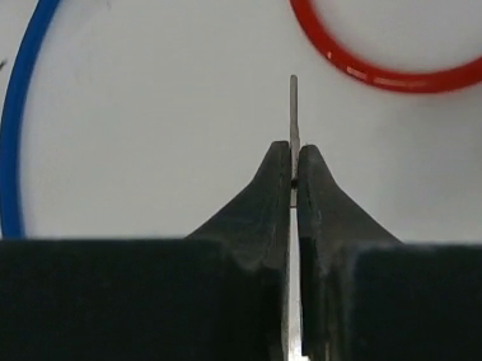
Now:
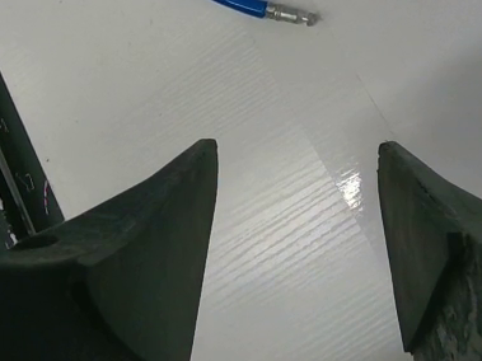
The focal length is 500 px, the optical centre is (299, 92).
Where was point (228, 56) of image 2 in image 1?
out of view
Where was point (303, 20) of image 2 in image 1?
out of view
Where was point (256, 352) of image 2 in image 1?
out of view
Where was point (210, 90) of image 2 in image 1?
out of view
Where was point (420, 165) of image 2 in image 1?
on the gripper
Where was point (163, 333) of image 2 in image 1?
on the gripper
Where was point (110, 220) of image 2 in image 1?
on the gripper
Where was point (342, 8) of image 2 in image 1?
out of view
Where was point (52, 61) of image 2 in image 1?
out of view
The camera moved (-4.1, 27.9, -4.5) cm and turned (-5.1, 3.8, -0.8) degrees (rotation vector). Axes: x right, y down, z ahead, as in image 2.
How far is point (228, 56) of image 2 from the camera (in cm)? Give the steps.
In image 1: out of view, so can't triangulate
Depth ≈ 34.3 cm
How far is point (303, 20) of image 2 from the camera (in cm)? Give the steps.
In image 1: out of view, so can't triangulate
Depth ≈ 32.7 cm
